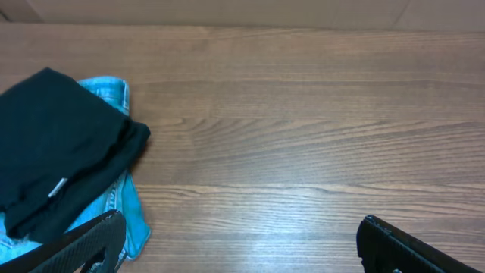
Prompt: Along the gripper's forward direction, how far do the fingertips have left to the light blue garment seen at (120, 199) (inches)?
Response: about 7.6in

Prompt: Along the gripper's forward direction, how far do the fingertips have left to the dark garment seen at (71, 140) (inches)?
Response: about 8.9in

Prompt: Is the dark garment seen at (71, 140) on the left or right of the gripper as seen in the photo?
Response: left

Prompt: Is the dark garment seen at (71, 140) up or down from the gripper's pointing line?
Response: down

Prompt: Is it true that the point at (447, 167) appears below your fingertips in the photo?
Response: no

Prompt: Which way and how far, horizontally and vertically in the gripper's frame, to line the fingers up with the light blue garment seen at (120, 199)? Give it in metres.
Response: 0.170m left and 0.154m down

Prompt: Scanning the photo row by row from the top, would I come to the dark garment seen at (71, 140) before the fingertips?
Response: yes

